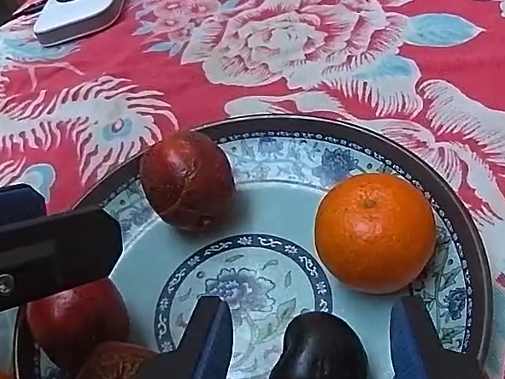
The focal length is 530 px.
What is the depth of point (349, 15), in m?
0.268
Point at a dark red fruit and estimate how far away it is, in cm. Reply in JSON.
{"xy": [190, 183], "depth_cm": 16.3}
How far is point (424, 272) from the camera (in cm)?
15.4
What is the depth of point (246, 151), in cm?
19.7
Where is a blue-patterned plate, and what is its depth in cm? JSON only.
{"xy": [449, 233], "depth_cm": 15.5}
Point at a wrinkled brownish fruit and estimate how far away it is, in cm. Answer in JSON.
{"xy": [111, 366], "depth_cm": 11.9}
